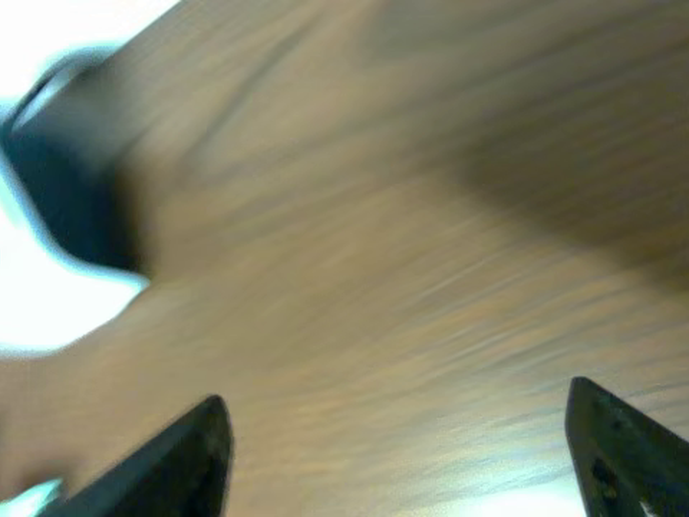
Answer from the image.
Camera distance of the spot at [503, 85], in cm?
Approximately 17.3 cm.
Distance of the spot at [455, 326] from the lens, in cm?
Approximately 18.0 cm.
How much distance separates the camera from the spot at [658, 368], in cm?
Approximately 14.2 cm.
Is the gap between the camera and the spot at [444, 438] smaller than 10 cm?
Nope.
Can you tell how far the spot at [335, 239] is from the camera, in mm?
Approximately 212 mm.
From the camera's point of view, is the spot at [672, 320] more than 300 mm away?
Nope.
